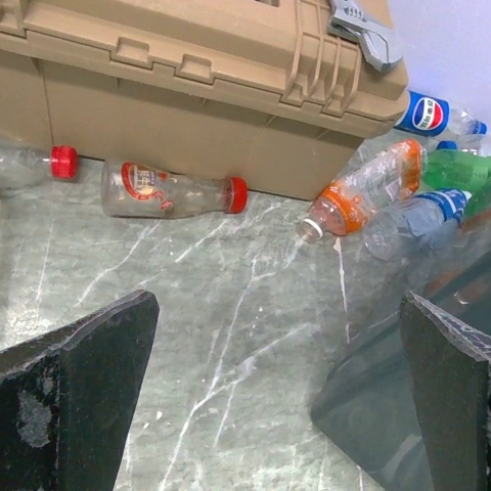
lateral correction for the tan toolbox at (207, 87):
left
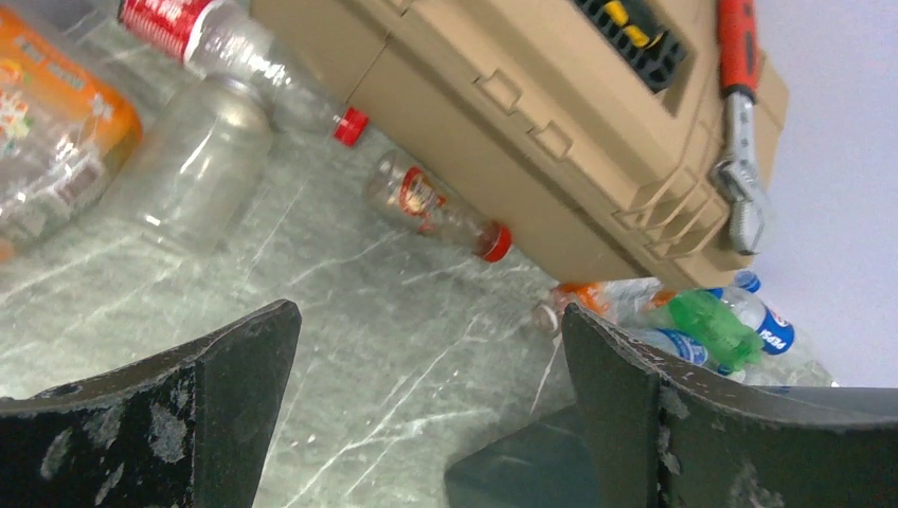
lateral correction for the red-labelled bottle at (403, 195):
left
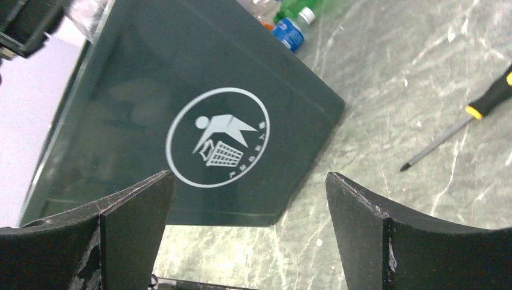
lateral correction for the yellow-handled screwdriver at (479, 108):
right
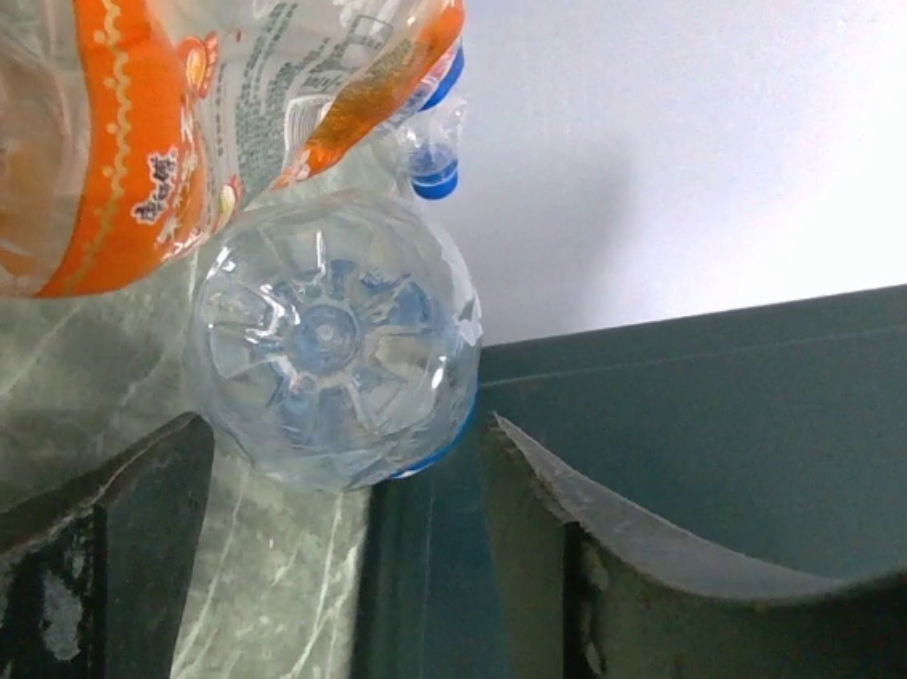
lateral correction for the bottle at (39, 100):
left
